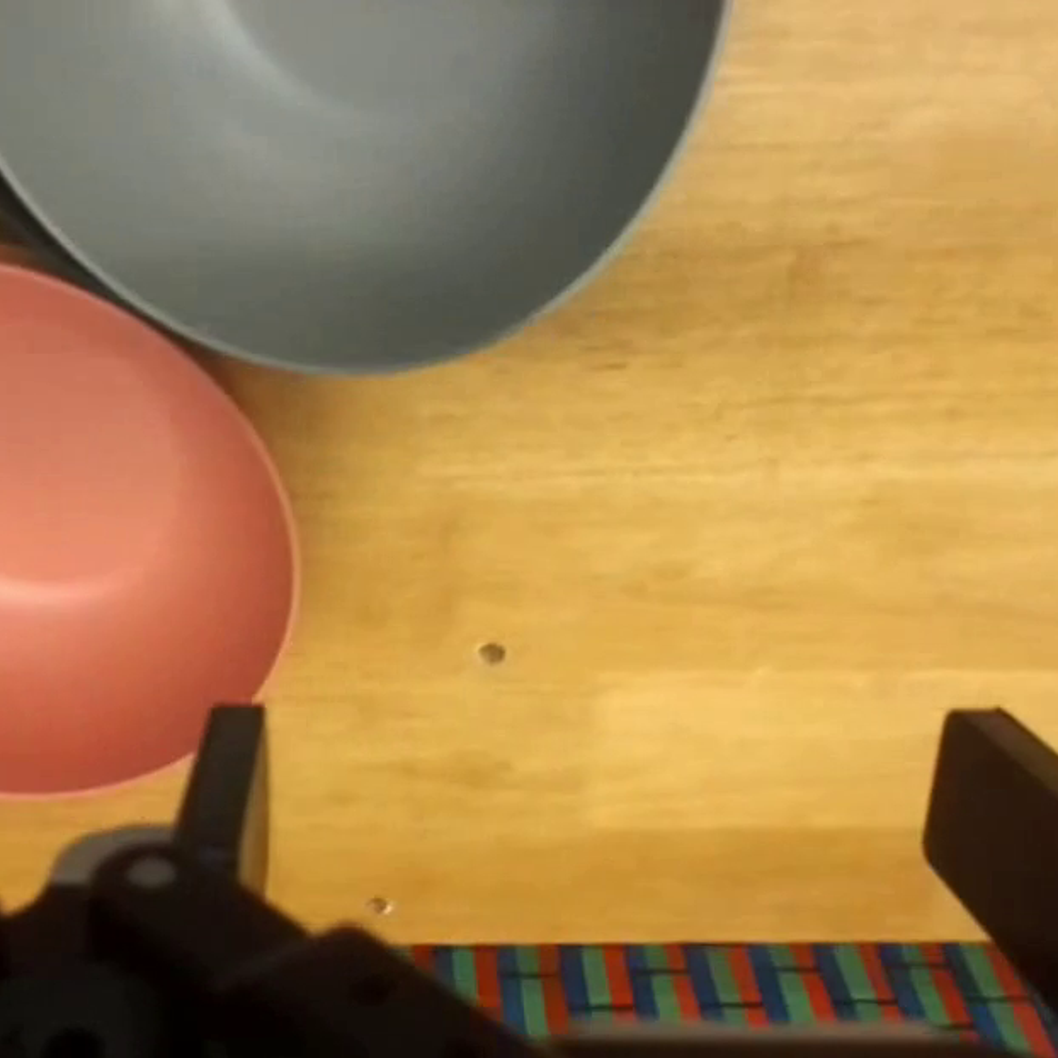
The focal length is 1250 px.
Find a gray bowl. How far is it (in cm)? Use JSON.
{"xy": [334, 176], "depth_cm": 32.4}
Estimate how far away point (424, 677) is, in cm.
44.5
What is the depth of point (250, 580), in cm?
37.2
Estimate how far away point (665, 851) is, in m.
0.495
